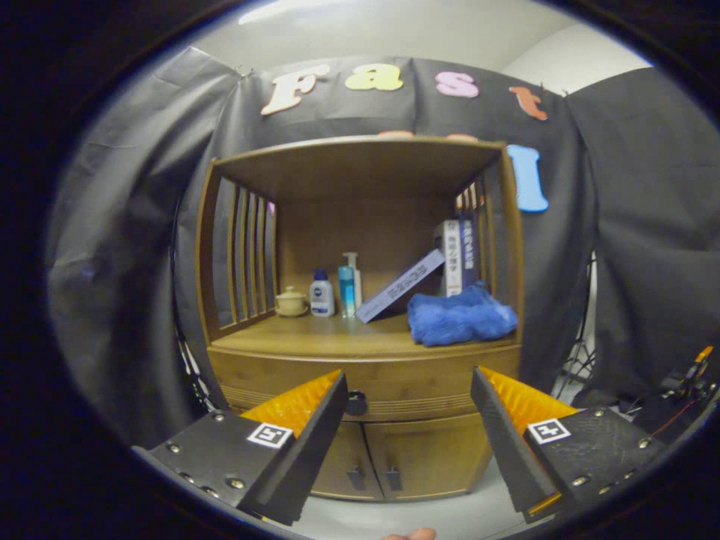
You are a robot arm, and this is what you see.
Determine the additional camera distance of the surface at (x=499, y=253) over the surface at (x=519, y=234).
~103mm.
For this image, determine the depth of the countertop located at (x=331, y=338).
~427mm.
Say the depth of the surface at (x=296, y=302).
~622mm.
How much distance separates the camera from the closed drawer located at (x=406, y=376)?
~319mm.
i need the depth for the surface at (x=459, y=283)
~503mm.
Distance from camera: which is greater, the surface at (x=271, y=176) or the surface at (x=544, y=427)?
The surface at (x=271, y=176).
